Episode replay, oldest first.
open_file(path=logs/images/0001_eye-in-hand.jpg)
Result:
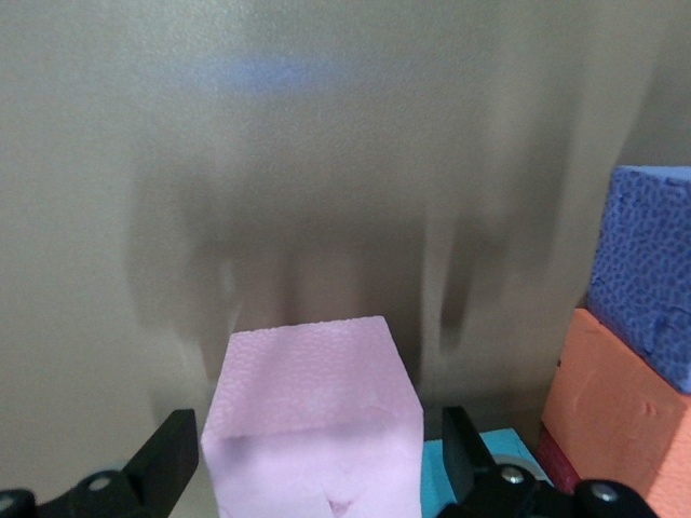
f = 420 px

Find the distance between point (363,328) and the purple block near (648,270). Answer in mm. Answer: Roughly 100 mm
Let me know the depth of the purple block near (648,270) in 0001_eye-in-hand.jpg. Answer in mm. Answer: Roughly 141 mm
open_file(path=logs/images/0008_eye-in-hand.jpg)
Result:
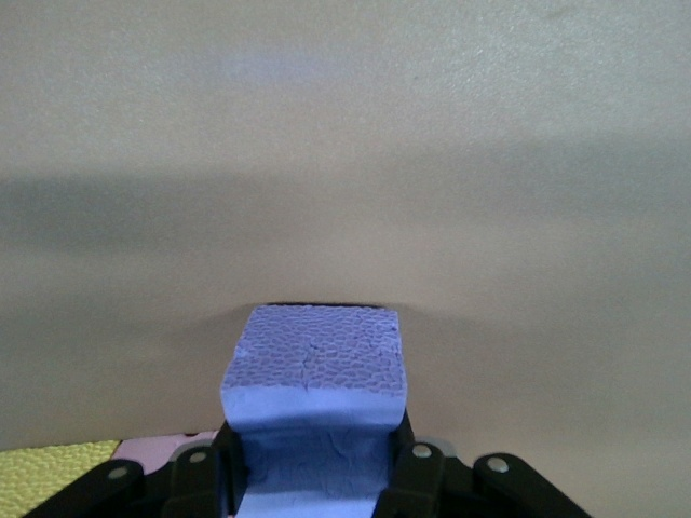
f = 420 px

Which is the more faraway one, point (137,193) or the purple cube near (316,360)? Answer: Point (137,193)
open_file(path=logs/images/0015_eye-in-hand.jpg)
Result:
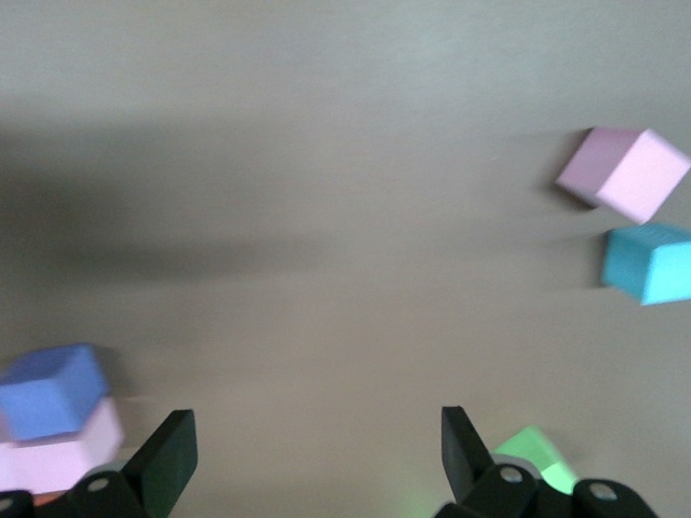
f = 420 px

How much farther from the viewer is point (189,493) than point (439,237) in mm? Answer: Roughly 91 mm
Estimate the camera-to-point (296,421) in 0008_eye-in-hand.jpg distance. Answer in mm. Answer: Roughly 125 mm
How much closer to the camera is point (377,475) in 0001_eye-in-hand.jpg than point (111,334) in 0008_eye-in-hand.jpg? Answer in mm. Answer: 70 mm
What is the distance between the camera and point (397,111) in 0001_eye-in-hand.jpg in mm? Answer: Roughly 141 mm
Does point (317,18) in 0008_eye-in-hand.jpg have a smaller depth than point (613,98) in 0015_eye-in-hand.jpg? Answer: Yes
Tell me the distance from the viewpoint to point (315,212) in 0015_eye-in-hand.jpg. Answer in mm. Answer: Roughly 393 mm
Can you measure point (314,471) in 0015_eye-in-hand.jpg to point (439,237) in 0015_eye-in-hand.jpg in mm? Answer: Roughly 329 mm
